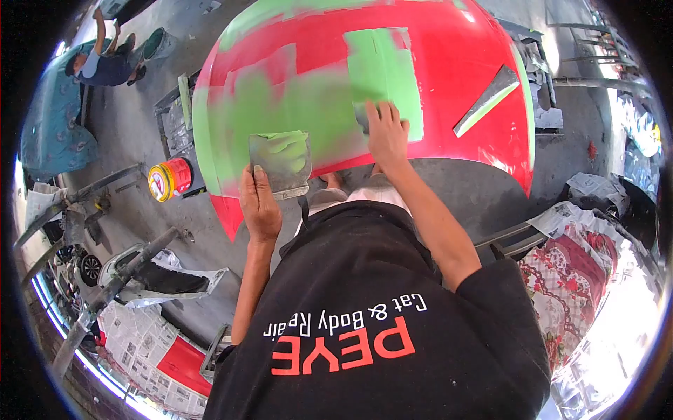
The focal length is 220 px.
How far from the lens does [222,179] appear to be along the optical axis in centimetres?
66.5

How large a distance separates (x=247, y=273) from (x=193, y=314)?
293.9 centimetres

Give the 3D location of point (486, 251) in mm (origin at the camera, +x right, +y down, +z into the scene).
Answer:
(872, 224, 1089)

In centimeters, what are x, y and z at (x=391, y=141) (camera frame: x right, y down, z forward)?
(10.1, -15.3, 42.7)

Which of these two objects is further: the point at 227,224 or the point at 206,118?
the point at 227,224

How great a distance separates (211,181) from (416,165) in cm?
119.4

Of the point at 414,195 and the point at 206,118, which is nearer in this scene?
the point at 414,195

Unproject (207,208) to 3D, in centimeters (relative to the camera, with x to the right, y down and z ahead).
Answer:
(-121.9, -5.8, 166.9)

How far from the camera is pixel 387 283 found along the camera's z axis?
263mm

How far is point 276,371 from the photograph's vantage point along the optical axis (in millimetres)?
175

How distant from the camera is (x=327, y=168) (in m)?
0.585

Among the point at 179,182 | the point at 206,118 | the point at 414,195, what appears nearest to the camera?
the point at 414,195

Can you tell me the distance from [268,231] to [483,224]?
5.414ft

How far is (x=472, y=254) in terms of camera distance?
0.355 metres

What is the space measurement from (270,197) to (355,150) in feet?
1.006

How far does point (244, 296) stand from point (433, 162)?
1347mm

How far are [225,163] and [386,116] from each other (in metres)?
0.536

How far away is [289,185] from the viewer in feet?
1.241

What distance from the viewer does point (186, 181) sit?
704 millimetres

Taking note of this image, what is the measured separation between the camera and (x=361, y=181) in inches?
55.87

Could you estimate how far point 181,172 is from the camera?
65.3 cm

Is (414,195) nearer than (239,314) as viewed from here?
No

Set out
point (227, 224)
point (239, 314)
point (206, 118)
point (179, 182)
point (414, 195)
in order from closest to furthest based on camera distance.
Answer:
point (239, 314) → point (414, 195) → point (206, 118) → point (179, 182) → point (227, 224)
